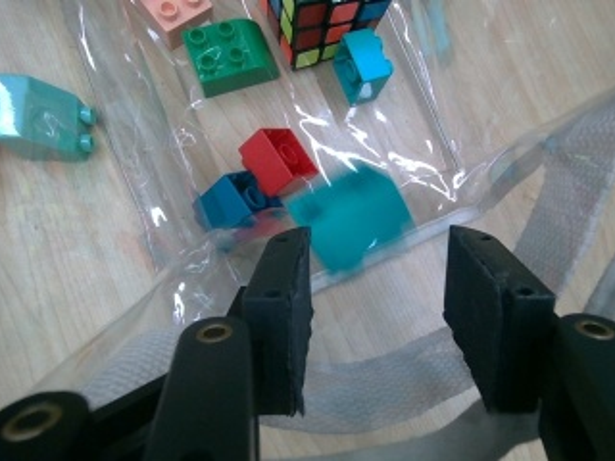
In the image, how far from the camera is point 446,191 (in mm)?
266

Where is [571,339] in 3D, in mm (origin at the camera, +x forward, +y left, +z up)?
(60, -40, -17)

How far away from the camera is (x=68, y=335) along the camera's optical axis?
223mm

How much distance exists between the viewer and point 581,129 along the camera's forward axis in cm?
9.8

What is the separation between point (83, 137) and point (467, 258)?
0.21 m

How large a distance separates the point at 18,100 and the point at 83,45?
0.06 metres

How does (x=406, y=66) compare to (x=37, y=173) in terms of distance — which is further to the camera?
(x=406, y=66)

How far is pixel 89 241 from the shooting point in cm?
23.1

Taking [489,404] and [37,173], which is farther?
[37,173]

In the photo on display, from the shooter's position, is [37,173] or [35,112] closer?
[35,112]

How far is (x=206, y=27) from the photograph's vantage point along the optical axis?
0.24 meters

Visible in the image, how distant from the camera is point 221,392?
0.06 meters

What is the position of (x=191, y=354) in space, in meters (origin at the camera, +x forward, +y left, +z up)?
(0.064, 0.017, -0.018)

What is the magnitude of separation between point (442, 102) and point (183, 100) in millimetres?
166

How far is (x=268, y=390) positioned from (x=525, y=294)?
4.7 cm

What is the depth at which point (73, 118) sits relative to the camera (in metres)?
0.22

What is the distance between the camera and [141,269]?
0.764ft

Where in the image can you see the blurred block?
(352,225)
